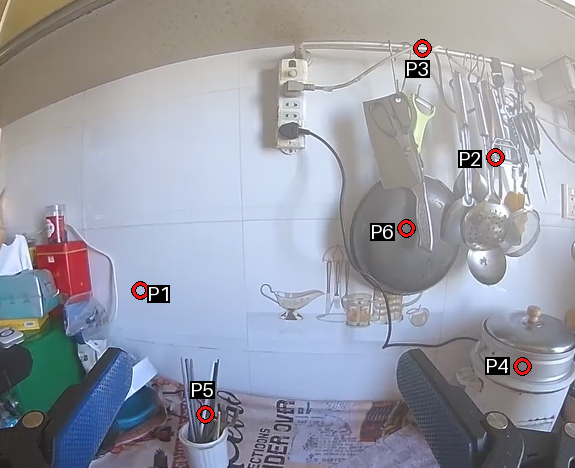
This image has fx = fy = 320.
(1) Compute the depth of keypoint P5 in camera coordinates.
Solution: 53.1cm
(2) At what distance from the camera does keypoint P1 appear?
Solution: 70.1cm
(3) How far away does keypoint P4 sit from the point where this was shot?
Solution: 40.4cm
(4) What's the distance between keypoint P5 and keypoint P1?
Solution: 34.0cm
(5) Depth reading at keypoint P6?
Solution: 55.1cm
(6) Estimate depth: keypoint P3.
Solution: 50.8cm
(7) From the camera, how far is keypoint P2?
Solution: 49.6cm
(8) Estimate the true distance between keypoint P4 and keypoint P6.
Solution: 33.8cm
